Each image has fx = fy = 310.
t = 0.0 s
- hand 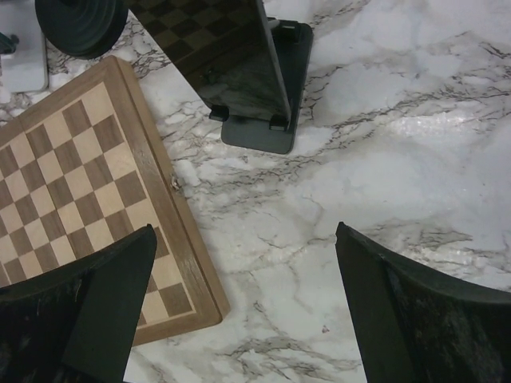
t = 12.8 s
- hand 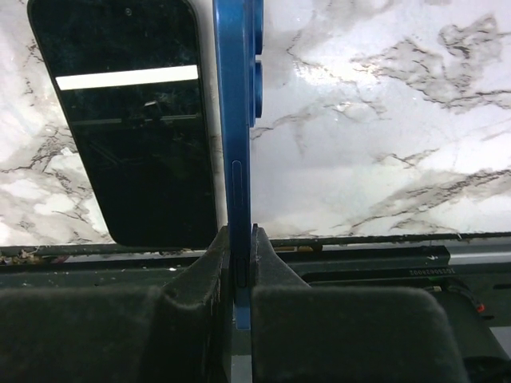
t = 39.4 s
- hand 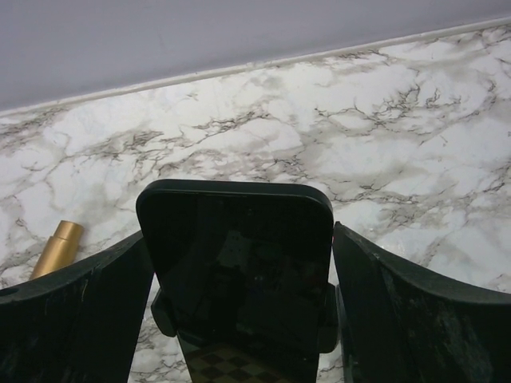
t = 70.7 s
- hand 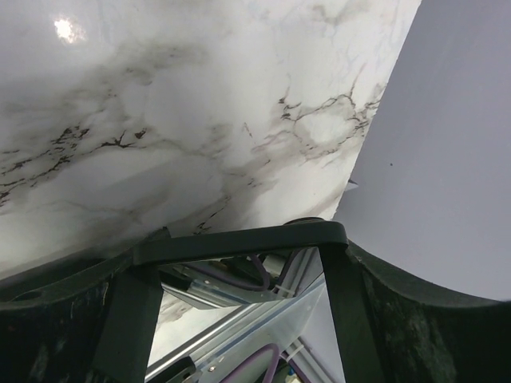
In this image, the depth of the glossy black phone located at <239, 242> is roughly 4.5 in.
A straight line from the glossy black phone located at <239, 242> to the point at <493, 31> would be 7.6 in long.
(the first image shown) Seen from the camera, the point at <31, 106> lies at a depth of 13.6 in.
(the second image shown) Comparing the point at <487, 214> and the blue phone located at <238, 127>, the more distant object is the point at <487, 214>.
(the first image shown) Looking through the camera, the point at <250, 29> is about 6.0 in away.
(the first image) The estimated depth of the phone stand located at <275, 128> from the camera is 10.1 in.
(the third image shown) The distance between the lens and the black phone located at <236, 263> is 5.0 in.
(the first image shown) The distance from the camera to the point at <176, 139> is 12.8 in.
